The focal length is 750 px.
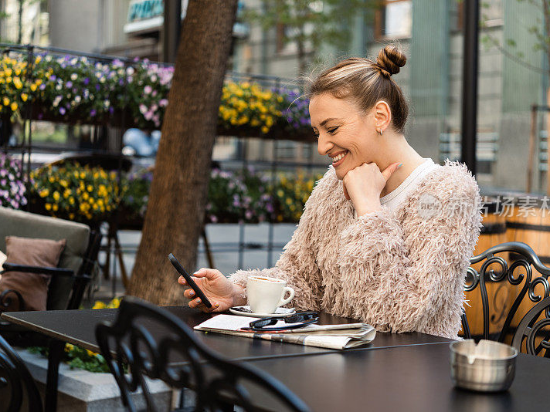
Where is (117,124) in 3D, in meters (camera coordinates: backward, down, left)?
(-6.20, -0.67, 1.30)

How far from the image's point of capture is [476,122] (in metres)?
6.62

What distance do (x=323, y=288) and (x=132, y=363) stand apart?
1.19m

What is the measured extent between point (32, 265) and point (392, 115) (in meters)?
2.56

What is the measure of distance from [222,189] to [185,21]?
9.54 feet

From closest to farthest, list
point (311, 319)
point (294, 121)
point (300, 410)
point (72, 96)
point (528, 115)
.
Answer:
point (300, 410), point (311, 319), point (72, 96), point (294, 121), point (528, 115)

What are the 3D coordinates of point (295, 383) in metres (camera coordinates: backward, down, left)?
(-1.39, 0.33, -0.04)

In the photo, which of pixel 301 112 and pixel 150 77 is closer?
pixel 150 77

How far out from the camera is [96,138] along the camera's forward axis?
22.4 feet

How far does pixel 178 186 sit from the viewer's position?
4016mm

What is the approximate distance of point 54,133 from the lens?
66.3 ft

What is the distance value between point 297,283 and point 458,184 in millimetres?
608

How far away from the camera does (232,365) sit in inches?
40.7

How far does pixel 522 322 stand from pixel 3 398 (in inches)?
97.9

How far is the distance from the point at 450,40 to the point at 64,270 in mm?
13035

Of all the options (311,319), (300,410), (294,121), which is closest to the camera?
(300,410)

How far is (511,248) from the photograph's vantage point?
2696 millimetres

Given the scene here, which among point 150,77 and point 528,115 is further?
point 528,115

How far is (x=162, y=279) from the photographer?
404cm

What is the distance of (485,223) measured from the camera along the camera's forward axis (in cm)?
387

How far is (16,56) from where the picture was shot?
5798 mm

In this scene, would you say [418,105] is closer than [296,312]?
No

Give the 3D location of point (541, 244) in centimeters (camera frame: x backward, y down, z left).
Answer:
(-395, 20, -141)
